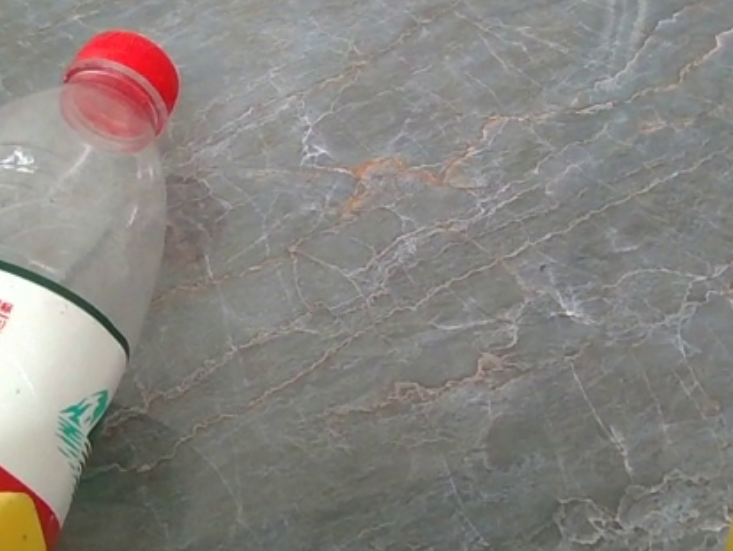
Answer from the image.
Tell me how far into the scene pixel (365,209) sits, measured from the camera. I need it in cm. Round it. About 22 cm.
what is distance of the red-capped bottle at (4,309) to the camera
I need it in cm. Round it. About 13 cm.
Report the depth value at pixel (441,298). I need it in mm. About 195 mm.
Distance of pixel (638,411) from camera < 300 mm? Yep.
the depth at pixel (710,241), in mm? About 199 mm.
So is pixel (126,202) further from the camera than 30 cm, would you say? Nope.
